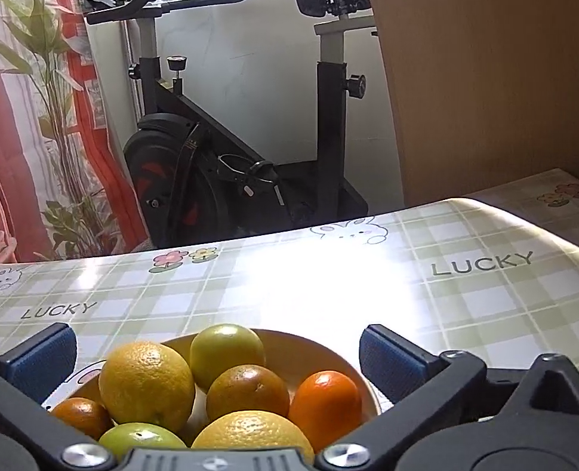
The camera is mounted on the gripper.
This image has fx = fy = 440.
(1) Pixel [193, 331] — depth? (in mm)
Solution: 349
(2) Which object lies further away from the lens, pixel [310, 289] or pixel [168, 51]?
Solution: pixel [168, 51]
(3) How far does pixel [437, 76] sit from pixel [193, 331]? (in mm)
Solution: 425
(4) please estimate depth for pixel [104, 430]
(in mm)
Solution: 216
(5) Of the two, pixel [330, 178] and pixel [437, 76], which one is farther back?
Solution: pixel [330, 178]
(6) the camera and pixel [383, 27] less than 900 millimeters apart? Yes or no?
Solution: yes
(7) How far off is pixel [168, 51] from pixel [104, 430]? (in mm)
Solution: 1463
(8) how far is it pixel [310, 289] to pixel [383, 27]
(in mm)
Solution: 366
